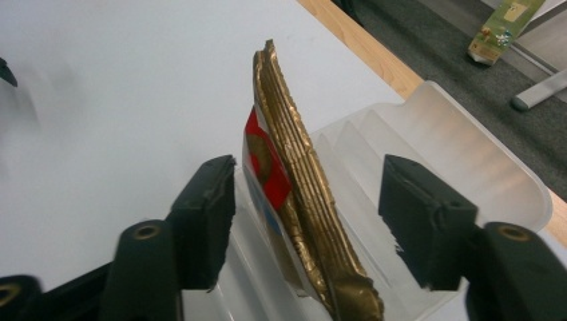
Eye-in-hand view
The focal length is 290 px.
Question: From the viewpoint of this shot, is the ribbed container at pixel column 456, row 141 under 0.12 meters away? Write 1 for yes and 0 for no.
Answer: 0

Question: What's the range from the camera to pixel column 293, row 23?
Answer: 0.397 meters

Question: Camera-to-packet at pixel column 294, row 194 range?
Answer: 0.089 meters

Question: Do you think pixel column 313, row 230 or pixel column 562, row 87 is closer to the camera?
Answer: pixel column 313, row 230

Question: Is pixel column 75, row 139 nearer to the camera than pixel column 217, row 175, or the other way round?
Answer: pixel column 217, row 175

